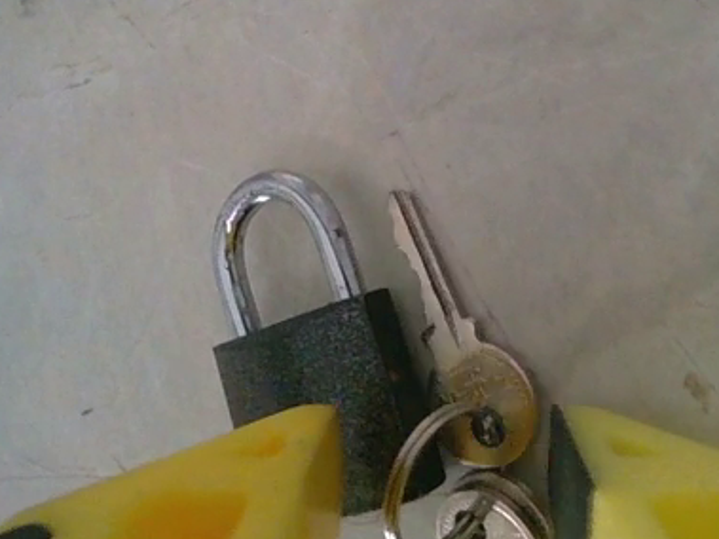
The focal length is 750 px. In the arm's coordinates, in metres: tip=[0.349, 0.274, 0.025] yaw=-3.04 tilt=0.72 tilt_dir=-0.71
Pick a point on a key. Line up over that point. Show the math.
Key: at (473, 371)
Going straight down, the gripper lands at: (476, 427)
Offset right in the picture ≈ -0.001 m
Offset up in the picture ≈ 0.007 m
Picture right, in the arm's axes = (cos(yaw), sin(yaw)) = (cos(-3.04), sin(-3.04)) = (-0.995, -0.101)
Picture up, in the arm's axes = (-sin(yaw), cos(yaw)) = (0.101, -0.995)
Move = offset right × picture right + offset up × picture up = -0.001 × (-0.995, -0.101) + 0.007 × (0.101, -0.995) = (0.002, -0.007) m
Goal = tip + move = (0.349, 0.274) + (0.002, -0.007) = (0.351, 0.267) m
Length of the move = √(0.002² + (-0.007)²) = 0.007 m
Lined up already (within 0.02 m)? 0.007 < 0.02, so yes
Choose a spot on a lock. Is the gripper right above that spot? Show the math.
Lock: at (338, 355)
Going straight down, the gripper lands at: (476, 427)
Offset right in the picture ≈ -0.017 m
Offset up in the picture ≈ 0.010 m
Picture right, in the arm's axes = (cos(yaw), sin(yaw)) = (cos(-3.04), sin(-3.04)) = (-0.995, -0.101)
Picture up, in the arm's axes = (-sin(yaw), cos(yaw)) = (0.101, -0.995)
Move = offset right × picture right + offset up × picture up = -0.017 × (-0.995, -0.101) + 0.010 × (0.101, -0.995) = (0.018, -0.008) m
Goal = tip + move = (0.349, 0.274) + (0.018, -0.008) = (0.367, 0.266) m
Length of the move = √(0.018² + (-0.008)²) = 0.01970 m
Lined up (within 0.02 m)? 0.01970 < 0.02, so yes
